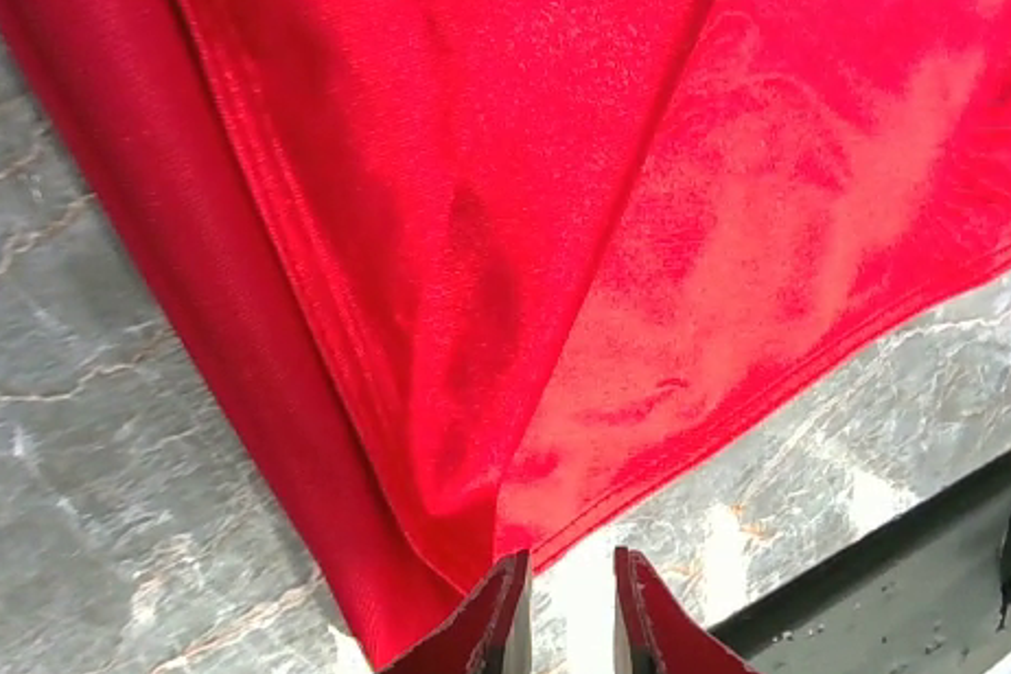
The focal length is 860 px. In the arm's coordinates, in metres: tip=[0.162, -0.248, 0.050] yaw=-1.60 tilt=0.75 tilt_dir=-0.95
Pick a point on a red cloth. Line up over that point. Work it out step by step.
Red cloth: pixel (495, 219)
Spot straight below the gripper: (459, 489)
Error right in the image ≈ 0.012 m
Error up in the image ≈ 0.053 m
Image right, in the arm's axes = (cos(yaw), sin(yaw)) = (cos(-1.60), sin(-1.60)) = (-0.029, -1.000)
Image up, in the arm's axes = (-sin(yaw), cos(yaw)) = (1.000, -0.029)
Move = error right * image right + error up * image up = 0.012 * (-0.029, -1.000) + 0.053 * (1.000, -0.029) = (0.053, -0.014) m
New position = tip + move = (0.162, -0.248) + (0.053, -0.014) = (0.215, -0.262) m
Length of the move = sqrt(0.053^2 + (-0.014)^2) = 0.055 m
Lined up to begin with (within 0.02 m)? 0.055 >= 0.02, so no
